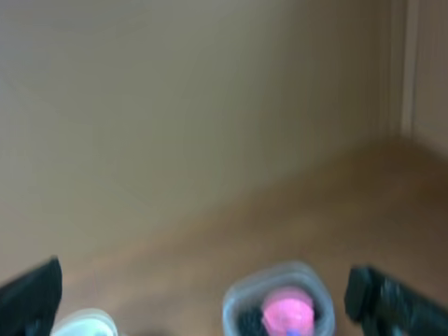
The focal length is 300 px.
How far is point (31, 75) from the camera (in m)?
0.535
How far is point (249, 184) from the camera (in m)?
0.770
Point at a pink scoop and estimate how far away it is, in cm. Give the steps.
Position in the image: (287, 307)
Edges: (263, 311), (313, 311)
Size in the image = 313 - 263 = 50 px
Physical size ≈ 7.6 cm
Depth = focal length · physical size / size in the image = 300 · 7.6 / 50 = 45.6 cm
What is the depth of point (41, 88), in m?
0.549
